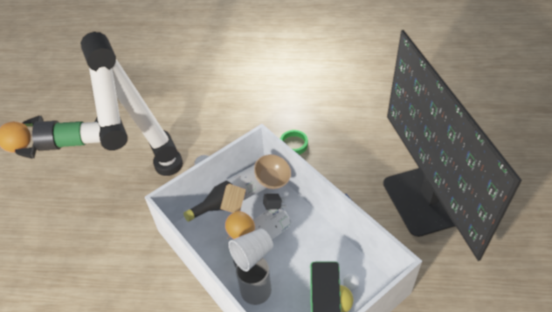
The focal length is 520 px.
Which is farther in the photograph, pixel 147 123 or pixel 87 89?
pixel 87 89

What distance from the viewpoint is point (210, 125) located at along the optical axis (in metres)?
1.776

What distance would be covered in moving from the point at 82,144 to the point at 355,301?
2.669 ft

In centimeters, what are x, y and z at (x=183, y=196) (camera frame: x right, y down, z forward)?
(-26.2, 11.5, 147.7)

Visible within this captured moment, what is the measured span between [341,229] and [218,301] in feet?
1.289

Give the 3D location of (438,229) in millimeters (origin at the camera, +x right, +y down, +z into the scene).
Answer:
(451, 206, 1461)

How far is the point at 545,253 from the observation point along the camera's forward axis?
1.411 metres

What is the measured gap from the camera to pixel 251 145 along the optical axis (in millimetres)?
1549

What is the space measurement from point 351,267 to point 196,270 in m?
0.414

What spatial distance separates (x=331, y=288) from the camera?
1.270 metres

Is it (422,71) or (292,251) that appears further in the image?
(292,251)

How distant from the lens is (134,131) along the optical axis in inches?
69.96

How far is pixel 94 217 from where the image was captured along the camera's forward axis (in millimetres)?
1553

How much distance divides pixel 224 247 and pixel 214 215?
113mm

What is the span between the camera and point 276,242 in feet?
4.807

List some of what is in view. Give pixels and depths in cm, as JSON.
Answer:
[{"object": "block", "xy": [232, 199], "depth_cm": 140.8}, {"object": "charger", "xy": [273, 201], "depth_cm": 142.1}, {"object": "mug", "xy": [251, 276], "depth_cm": 139.5}]

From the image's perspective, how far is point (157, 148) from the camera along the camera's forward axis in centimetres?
155.5

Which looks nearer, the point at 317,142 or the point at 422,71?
the point at 422,71
